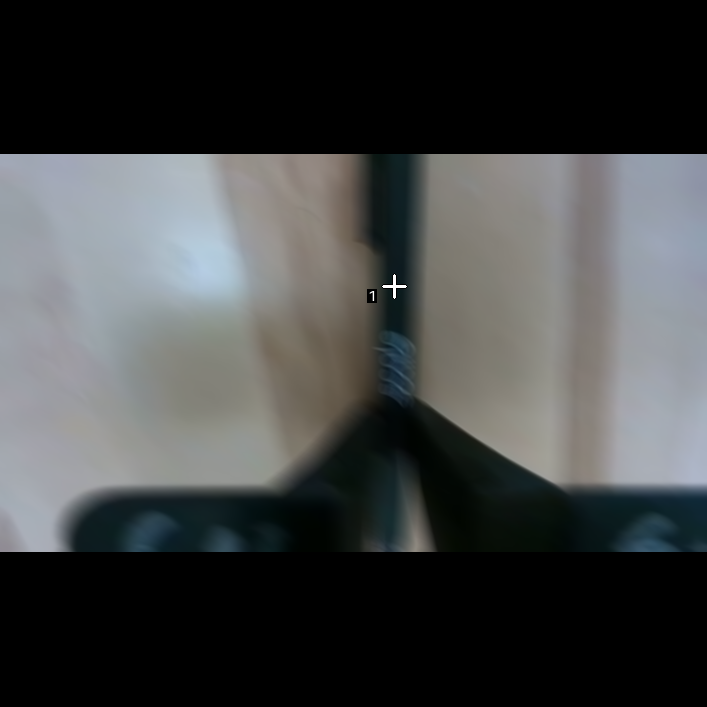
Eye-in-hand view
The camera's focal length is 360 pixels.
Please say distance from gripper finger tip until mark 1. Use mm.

approx. 43 millimeters

